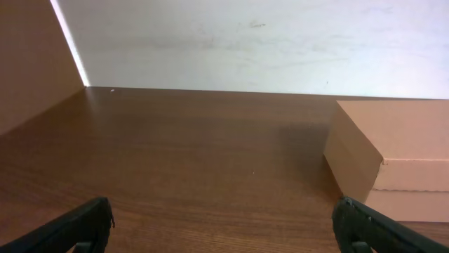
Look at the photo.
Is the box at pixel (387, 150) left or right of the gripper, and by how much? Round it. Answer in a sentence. Measured sideways from the fingers, the position of the box is 17cm to the right.
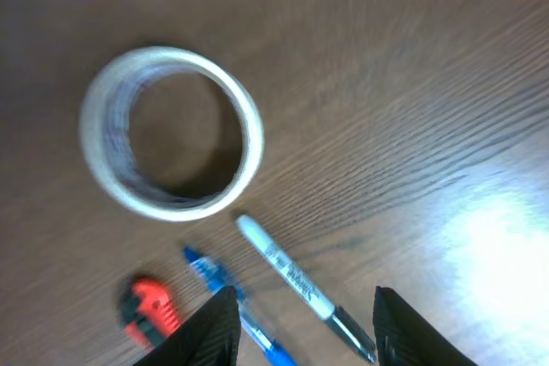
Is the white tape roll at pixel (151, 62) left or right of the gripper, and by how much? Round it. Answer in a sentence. Measured sideways from the fingers, the position of the white tape roll is 8cm to the left.
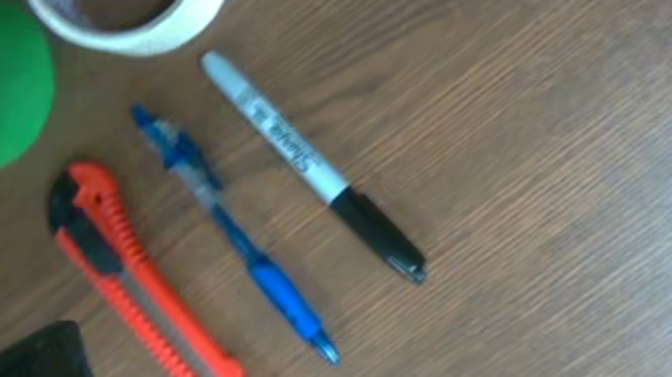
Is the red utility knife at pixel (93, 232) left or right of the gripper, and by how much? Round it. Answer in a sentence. Measured sideways from the fingers, the position of the red utility knife is 14cm to the left.
